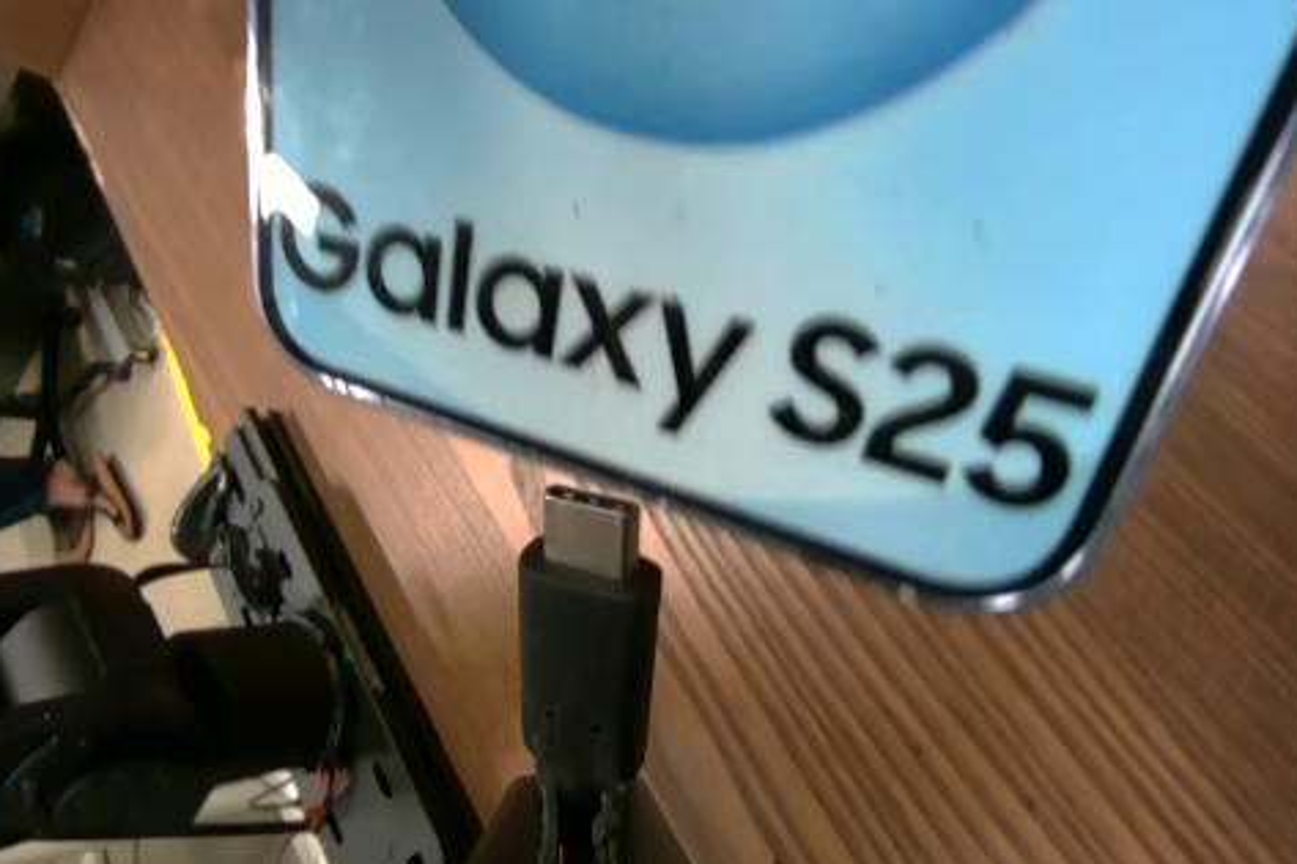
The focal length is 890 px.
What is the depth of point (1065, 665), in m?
0.233
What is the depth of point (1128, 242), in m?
0.048
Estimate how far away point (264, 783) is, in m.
0.353
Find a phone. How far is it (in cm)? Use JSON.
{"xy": [788, 256], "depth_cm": 5.6}
